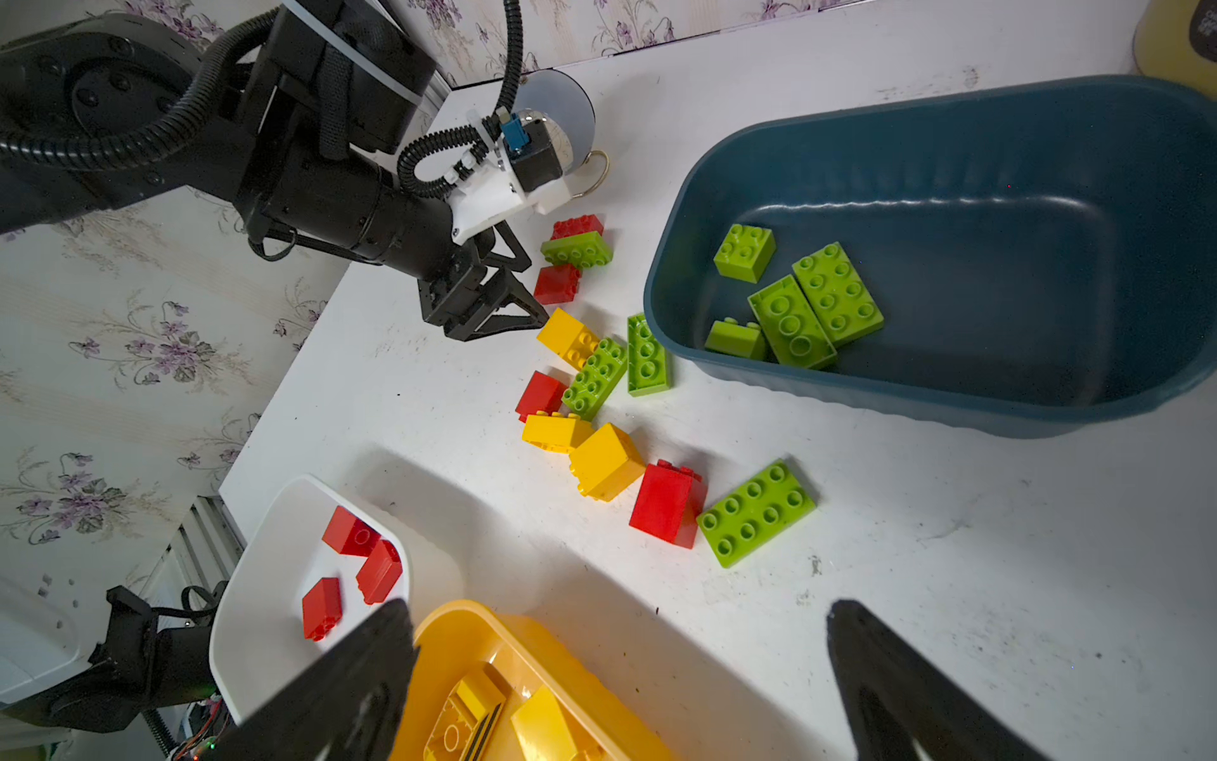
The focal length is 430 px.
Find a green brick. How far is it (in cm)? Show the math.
Pixel: (771, 500)
Edge pixels: (709, 544), (798, 482)
Apparent size = √((798 - 709)² + (544 - 482)²) = 108 px
True size ≈ 6.2 cm
Distance = focal length × true size / apparent size = 430 × 6.2 / 108 = 24.7 cm
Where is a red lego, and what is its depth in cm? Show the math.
Pixel: (669, 503)
Edge pixels: (639, 493), (700, 512)
Apparent size = √((700 - 639)² + (512 - 493)²) = 64 px
True size ≈ 3.9 cm
Distance = focal length × true size / apparent size = 430 × 3.9 / 64 = 26.2 cm
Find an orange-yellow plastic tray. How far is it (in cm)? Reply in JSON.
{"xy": [463, 638], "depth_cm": 28.8}
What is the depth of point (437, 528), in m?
0.385
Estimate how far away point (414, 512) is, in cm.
40.8
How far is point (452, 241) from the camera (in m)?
0.308
